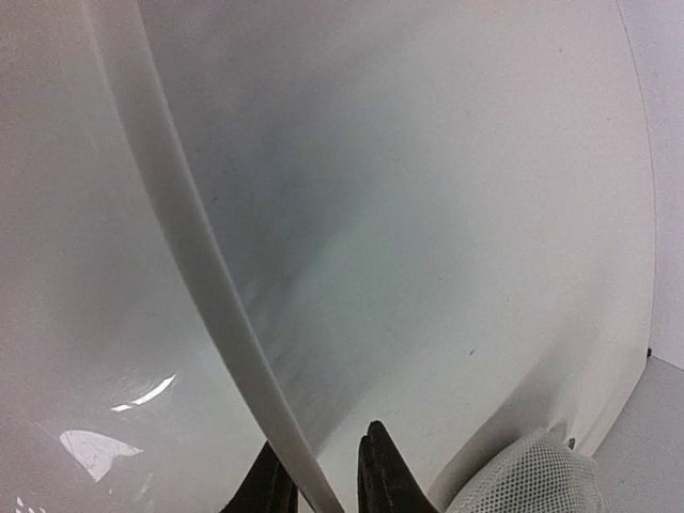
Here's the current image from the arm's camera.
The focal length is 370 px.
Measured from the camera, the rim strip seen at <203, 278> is 0.130 m away.
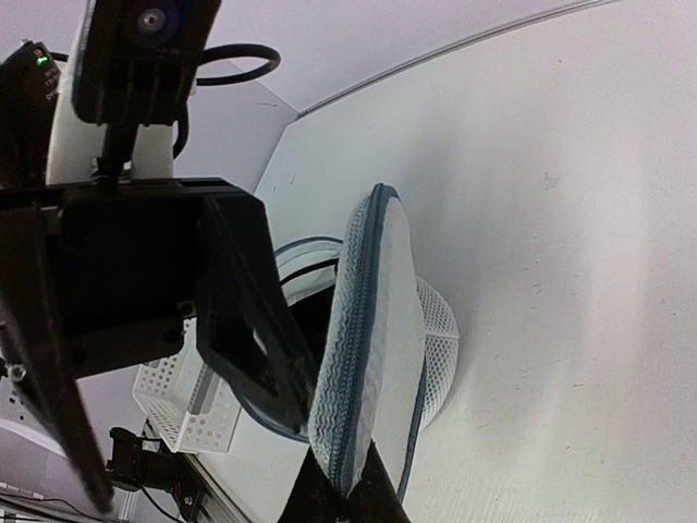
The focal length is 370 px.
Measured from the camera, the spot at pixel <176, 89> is 0.092 m away.
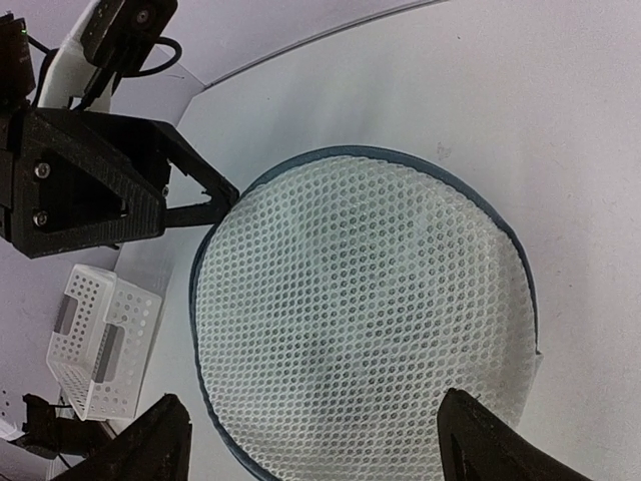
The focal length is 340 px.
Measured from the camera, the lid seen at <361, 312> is 0.142 m away.
